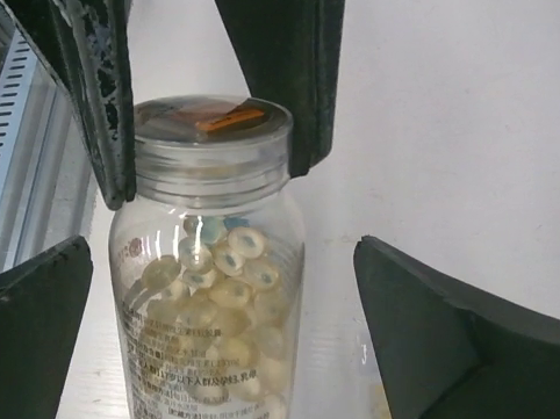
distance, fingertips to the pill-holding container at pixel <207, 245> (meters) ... 0.057
